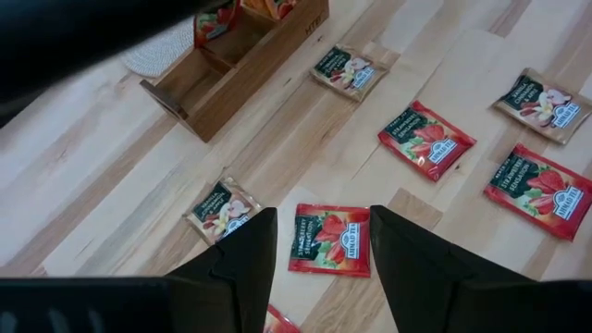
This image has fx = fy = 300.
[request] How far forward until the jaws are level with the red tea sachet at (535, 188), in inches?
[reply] 6.2 inches.
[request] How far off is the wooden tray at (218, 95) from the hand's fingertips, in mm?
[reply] 260 millimeters.
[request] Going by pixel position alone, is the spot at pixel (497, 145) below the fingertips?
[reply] No.
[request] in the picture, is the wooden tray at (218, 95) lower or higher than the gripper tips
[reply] Higher.
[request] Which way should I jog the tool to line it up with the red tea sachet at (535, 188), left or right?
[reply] Right.
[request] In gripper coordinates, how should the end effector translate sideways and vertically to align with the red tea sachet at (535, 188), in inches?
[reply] 8.2 inches to the right and 2.2 inches down.
